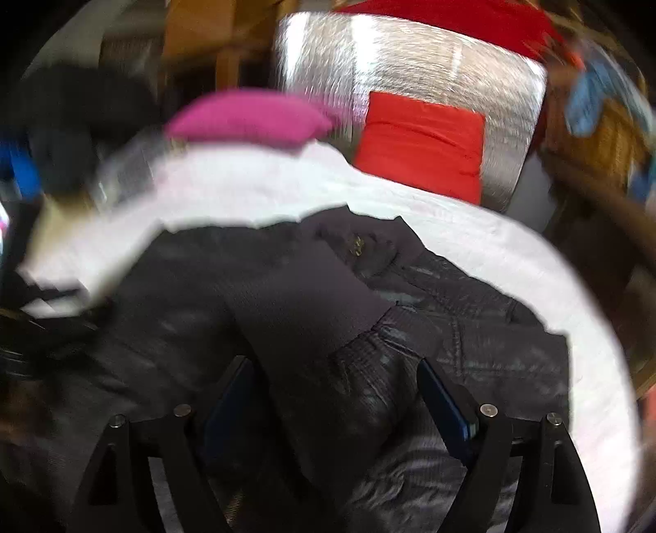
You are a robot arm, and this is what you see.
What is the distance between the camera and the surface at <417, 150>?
approximately 61.2cm
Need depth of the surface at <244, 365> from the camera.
approximately 10.3cm
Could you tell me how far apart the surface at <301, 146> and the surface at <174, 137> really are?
approximately 34.8cm
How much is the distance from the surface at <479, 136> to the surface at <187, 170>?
approximately 85.0cm
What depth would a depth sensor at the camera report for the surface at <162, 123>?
approximately 46.8cm
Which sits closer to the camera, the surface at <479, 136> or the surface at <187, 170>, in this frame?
the surface at <187, 170>
